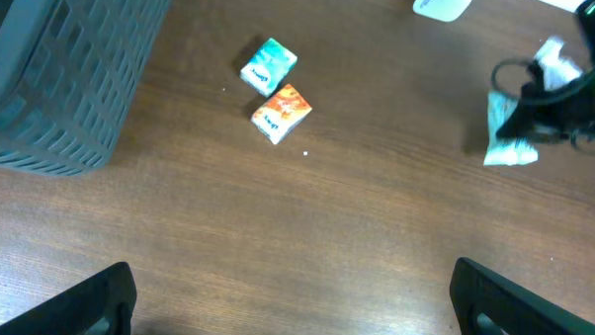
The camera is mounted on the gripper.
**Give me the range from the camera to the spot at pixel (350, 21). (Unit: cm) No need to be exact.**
54 cm

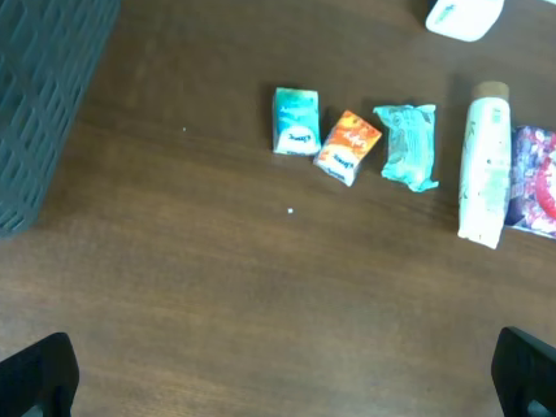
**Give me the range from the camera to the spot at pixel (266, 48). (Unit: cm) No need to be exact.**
53 cm

